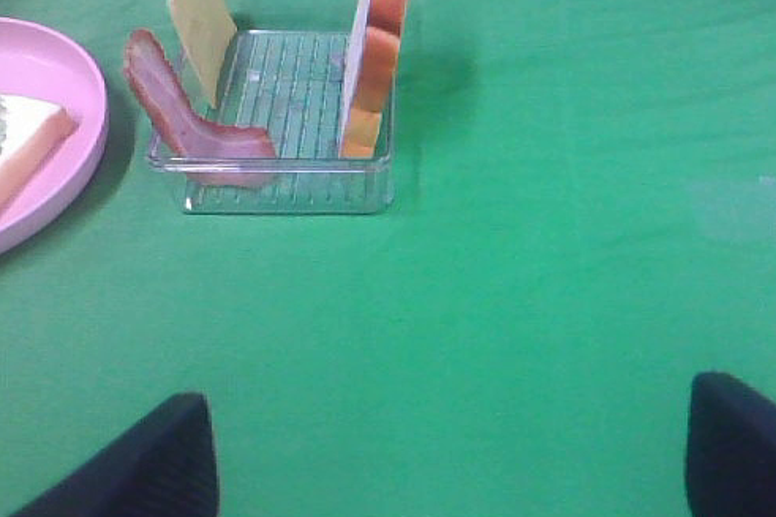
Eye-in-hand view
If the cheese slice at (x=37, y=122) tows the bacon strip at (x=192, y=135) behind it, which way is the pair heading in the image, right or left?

left

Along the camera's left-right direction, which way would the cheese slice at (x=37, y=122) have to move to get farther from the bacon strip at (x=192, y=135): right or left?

left

